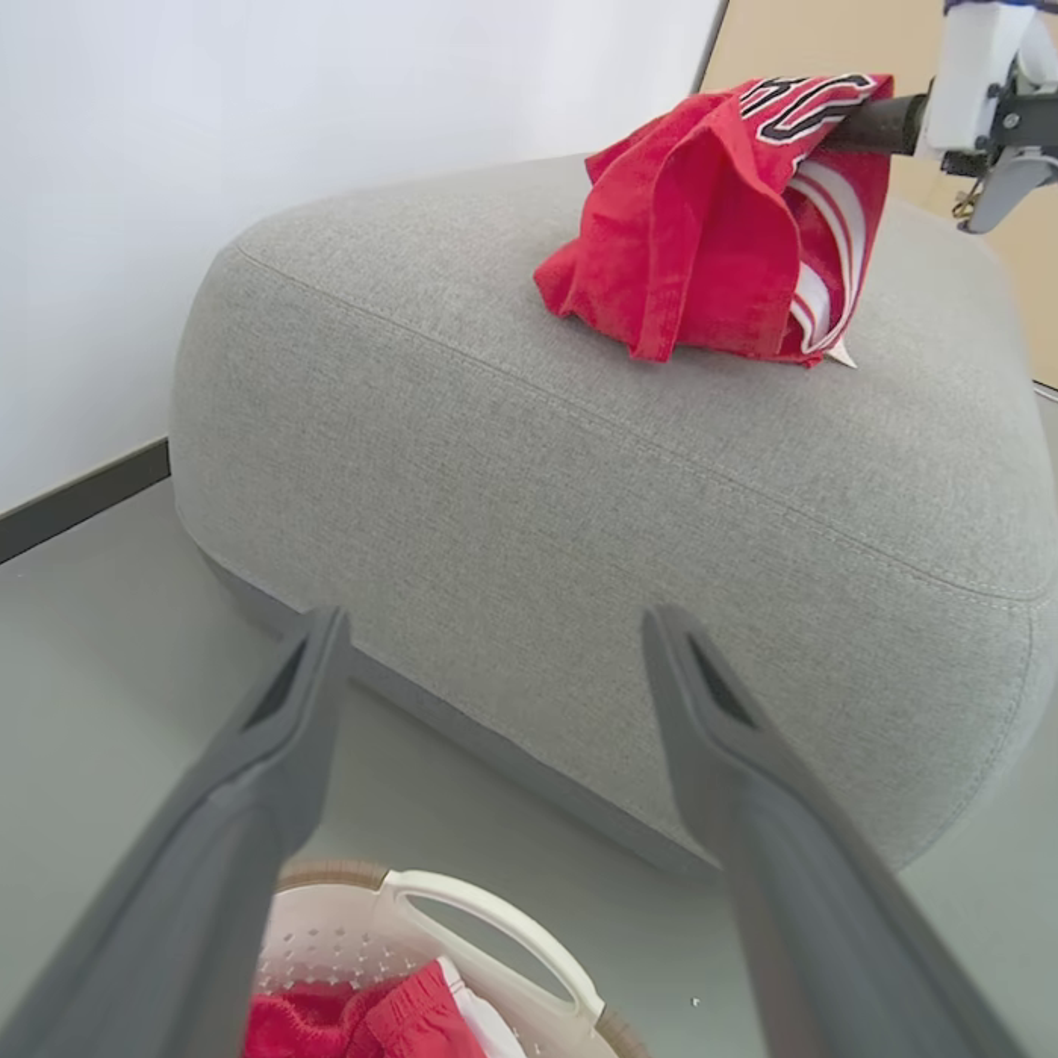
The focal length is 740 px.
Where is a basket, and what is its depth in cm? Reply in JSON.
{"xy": [347, 933], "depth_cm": 34.6}
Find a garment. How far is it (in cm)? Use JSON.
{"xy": [716, 255], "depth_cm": 33.6}
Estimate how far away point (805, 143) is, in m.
0.34
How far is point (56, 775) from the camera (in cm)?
49.8
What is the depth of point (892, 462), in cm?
36.1
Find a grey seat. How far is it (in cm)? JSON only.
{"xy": [454, 474], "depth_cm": 40.0}
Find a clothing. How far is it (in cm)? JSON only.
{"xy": [333, 1039], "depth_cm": 31.8}
